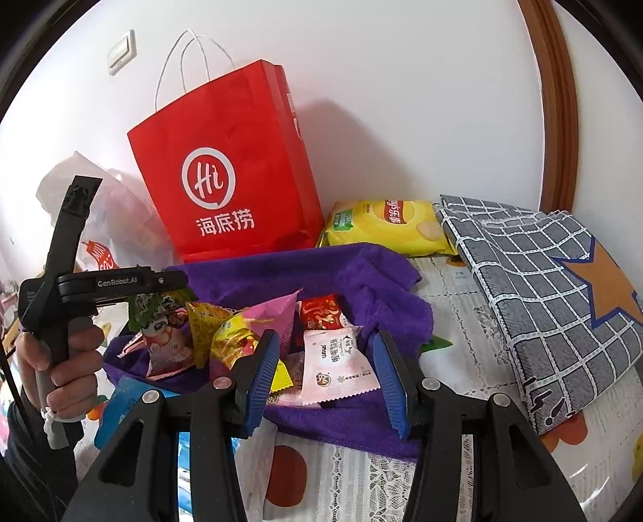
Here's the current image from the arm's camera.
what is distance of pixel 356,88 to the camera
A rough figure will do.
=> 29 cm
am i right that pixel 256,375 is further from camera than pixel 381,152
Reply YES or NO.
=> NO
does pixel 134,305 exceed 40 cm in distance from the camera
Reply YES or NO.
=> NO
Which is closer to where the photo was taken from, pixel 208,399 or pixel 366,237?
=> Pixel 208,399
